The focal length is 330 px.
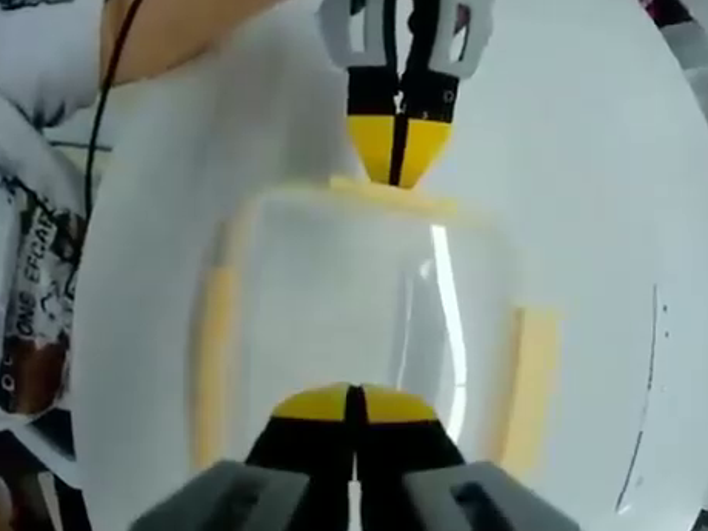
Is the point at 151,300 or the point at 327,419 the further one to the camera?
the point at 151,300

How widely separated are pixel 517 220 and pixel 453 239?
0.063 meters

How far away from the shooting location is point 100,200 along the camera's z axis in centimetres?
18.5

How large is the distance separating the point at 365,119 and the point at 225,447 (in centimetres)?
20.8

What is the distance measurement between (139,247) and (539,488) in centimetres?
37.5

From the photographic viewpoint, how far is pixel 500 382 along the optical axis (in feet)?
0.687

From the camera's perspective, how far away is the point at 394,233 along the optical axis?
0.214 meters

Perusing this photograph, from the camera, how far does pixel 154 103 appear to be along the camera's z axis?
7.96 inches

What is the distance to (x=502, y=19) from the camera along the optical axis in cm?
28.0

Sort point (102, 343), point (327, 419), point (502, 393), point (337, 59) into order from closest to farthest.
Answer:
1. point (327, 419)
2. point (337, 59)
3. point (102, 343)
4. point (502, 393)

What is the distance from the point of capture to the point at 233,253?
19.6 centimetres

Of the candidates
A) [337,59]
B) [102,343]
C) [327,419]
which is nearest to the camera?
[327,419]

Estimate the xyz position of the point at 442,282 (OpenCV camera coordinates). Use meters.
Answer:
(0.060, 0.012, 0.214)

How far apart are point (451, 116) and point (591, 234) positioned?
21.7 cm

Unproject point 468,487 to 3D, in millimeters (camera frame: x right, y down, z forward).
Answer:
(24, 47, 54)

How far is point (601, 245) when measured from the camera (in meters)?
0.245

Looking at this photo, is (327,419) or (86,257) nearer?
(327,419)

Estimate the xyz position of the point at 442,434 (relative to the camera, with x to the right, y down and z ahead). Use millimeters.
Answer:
(24, 46, 76)

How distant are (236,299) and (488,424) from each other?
0.197m

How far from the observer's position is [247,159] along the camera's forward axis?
207 mm

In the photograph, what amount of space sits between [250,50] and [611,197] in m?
0.384

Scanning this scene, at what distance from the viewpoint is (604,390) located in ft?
0.734

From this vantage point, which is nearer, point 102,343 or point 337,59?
point 337,59
